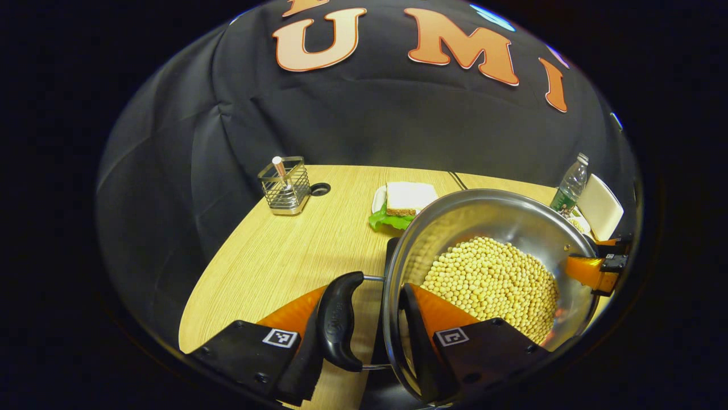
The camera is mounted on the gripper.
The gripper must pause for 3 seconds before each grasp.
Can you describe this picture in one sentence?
A fisheye view from a gripper with orange and black fingers shows a wooden table holding a metal pot of round beige beans, a sandwich, a wire basket and a bottle, in front of a black cloth with large orange letters.
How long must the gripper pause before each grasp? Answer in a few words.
3 seconds
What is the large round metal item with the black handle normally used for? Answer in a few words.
Cooking food
Guess how far pixel x=358, y=217 is from the lens. Report lengths in millimetres. Reply in plain English.
I'd estimate 441 mm.
Less than 1000 mm from the camera: is that where the creased black cloth wall located at x=352, y=125 is?
yes
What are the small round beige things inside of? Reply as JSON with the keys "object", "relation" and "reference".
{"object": "small round beige things", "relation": "in", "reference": "metal pot"}
From the camera's viewpoint, is pixel x=386, y=162 closer in than pixel x=314, y=107?
no
How far is pixel x=449, y=283 from me, looking through this camera (millimetres)? Reply in plain English.
Looks like 160 mm.
